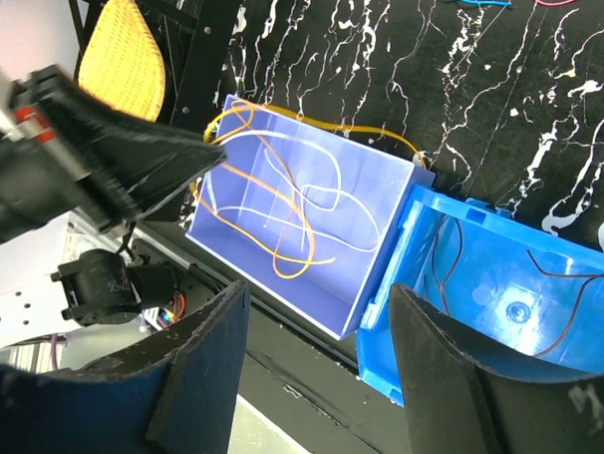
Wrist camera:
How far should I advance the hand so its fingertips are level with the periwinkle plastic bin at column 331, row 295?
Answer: 14.7 centimetres
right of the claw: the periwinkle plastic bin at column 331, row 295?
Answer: yes
